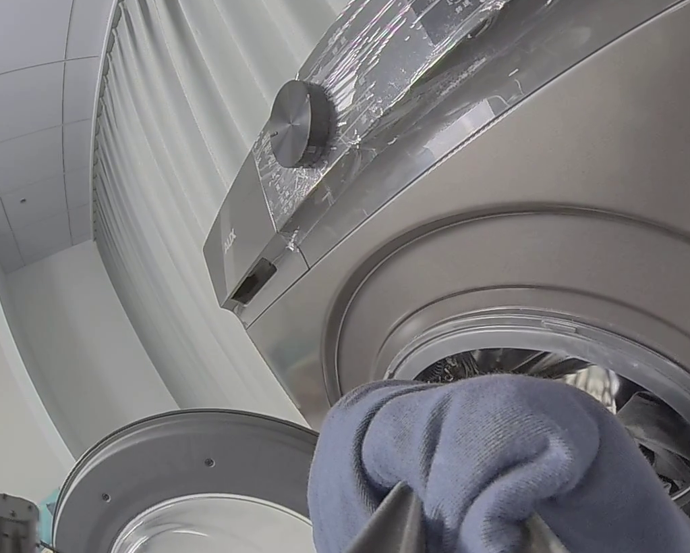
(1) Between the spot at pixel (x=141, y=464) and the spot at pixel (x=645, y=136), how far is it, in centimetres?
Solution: 47.9
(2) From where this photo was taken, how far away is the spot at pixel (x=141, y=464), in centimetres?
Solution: 32.7
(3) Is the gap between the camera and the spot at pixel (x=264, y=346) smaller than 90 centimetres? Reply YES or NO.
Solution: YES
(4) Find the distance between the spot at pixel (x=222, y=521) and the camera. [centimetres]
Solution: 32.6
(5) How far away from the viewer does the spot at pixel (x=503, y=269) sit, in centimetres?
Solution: 18.8
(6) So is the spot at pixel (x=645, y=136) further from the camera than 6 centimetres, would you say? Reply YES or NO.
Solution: YES
